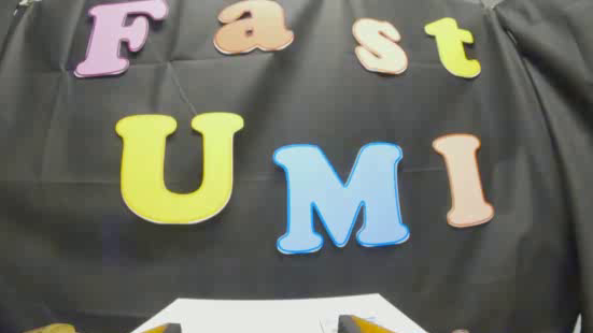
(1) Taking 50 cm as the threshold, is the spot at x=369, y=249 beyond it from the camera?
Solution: yes
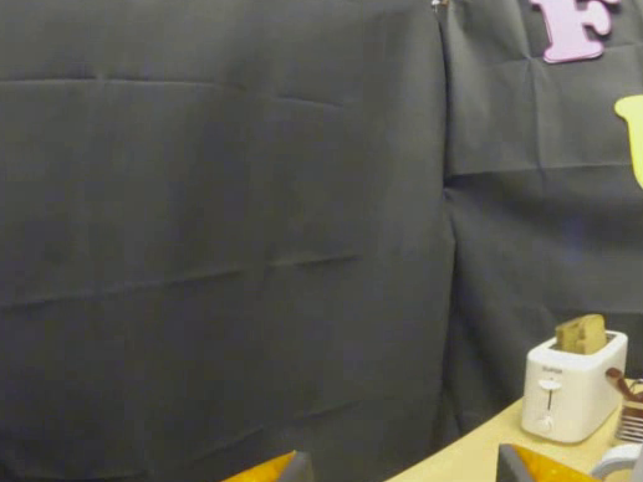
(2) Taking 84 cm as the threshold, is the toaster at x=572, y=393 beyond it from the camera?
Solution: no
